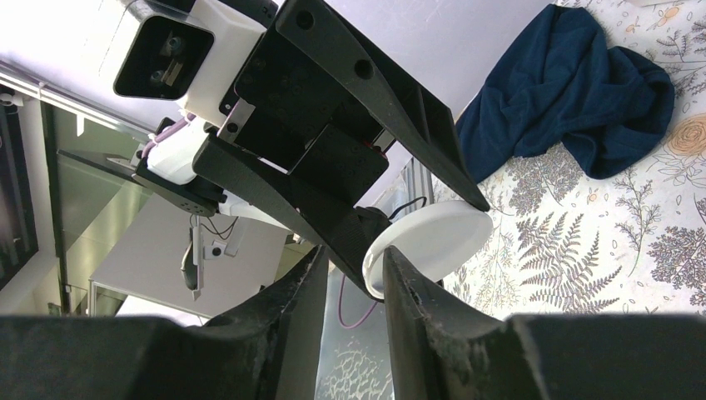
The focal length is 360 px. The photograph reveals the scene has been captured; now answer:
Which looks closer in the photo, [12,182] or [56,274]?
[12,182]

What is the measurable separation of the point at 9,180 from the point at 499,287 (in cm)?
400.6

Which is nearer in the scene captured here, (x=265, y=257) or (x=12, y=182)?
(x=265, y=257)

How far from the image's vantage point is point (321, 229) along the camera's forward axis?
185 mm

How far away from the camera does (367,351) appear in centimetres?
67.1

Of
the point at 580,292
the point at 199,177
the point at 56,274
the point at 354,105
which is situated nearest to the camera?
the point at 354,105

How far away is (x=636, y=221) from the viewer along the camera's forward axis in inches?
12.40

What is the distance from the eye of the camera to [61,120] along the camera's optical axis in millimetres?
2891

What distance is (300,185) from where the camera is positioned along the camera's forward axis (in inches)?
8.22

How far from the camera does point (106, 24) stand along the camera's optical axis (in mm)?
150

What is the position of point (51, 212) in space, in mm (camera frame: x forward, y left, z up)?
(3366, 2887, -83)

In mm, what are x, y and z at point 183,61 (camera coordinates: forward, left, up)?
(172, 83, 69)

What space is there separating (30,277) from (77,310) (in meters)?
0.731

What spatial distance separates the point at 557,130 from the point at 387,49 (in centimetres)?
38.0

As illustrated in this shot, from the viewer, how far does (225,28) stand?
17.3 cm

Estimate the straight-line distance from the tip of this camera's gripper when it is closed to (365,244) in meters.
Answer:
0.055

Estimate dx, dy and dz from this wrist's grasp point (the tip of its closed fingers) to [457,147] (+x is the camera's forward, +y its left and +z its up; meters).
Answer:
(0.035, -0.052, 0.047)

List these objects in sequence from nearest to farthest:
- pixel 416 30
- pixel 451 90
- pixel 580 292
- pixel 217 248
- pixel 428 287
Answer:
pixel 428 287 < pixel 580 292 < pixel 416 30 < pixel 451 90 < pixel 217 248

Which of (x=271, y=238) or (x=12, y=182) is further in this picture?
(x=12, y=182)

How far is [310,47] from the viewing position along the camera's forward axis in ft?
0.520

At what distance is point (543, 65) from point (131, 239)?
245.8cm

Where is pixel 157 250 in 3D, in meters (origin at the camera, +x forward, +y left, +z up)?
(2.247, 1.248, -0.290)

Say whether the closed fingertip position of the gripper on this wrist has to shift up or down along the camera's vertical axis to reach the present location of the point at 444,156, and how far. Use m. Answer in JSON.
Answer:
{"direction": "up", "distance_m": 0.039}

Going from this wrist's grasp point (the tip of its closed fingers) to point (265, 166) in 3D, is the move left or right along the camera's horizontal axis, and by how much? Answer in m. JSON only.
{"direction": "left", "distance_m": 0.049}

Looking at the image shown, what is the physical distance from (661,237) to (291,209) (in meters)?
0.303

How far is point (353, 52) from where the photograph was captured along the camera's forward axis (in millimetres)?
158

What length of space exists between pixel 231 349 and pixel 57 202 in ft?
14.517
